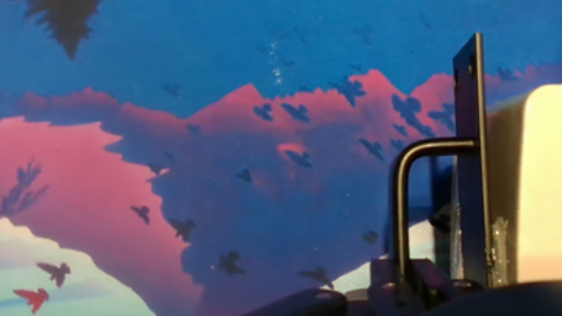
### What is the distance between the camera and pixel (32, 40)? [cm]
about 38.1 centimeters

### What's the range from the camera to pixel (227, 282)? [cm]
about 37.4 centimeters

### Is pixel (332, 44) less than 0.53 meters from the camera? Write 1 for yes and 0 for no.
1

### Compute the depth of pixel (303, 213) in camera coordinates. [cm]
about 37.4 centimeters

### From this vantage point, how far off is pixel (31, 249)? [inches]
about 14.9 inches

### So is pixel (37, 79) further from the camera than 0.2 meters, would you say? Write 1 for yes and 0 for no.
1

